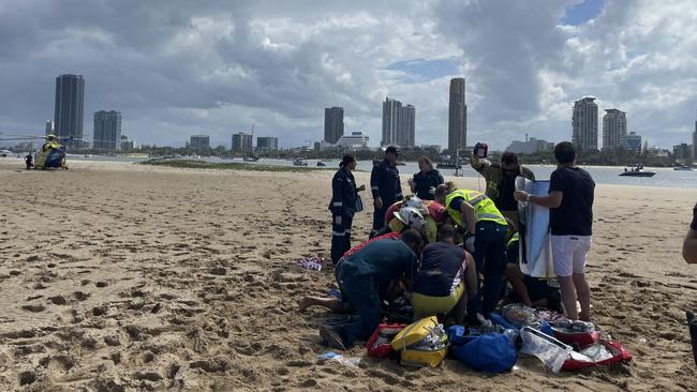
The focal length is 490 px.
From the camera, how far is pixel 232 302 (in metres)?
5.51

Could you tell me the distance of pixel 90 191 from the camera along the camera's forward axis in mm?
19141

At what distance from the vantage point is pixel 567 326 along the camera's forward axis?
4.37m

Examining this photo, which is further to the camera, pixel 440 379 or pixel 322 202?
pixel 322 202

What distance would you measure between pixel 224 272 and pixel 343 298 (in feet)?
7.16

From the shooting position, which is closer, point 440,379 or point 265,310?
point 440,379

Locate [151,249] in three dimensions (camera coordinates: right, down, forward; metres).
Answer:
(-3.24, 0.87, 8.14)

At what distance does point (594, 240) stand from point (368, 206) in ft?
24.9

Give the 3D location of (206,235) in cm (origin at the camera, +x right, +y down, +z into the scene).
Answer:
(-281, 77, 977)

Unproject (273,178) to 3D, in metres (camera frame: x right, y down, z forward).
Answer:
(-4.82, -1.14, 31.98)

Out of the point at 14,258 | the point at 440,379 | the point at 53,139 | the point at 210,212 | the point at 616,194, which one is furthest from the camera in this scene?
the point at 53,139

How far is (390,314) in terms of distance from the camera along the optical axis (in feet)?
16.2

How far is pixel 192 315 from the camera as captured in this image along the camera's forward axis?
16.4 ft

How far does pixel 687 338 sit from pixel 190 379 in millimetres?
4660

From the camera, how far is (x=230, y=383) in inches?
139

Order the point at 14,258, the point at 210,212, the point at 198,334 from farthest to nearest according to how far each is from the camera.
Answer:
the point at 210,212 → the point at 14,258 → the point at 198,334

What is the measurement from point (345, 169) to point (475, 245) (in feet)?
9.95

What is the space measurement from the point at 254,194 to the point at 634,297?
15.7 metres

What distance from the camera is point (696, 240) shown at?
269 centimetres

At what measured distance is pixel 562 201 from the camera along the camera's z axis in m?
4.82

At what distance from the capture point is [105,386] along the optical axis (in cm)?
338

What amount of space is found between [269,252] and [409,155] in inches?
2035

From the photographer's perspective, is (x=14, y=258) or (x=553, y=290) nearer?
(x=553, y=290)
